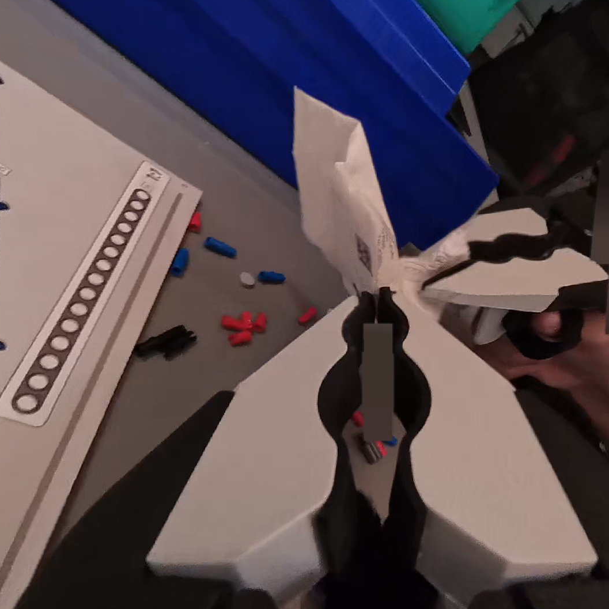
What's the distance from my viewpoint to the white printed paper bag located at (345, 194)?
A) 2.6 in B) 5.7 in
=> B) 5.7 in
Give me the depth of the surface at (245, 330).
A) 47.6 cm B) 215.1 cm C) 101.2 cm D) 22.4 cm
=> D) 22.4 cm
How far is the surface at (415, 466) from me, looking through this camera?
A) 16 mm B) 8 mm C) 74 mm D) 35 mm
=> C) 74 mm
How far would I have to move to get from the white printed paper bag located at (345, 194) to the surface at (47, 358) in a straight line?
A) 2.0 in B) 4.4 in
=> B) 4.4 in
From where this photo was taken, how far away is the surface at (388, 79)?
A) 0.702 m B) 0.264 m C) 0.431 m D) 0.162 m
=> B) 0.264 m
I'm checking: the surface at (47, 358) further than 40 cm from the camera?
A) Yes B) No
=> B) No
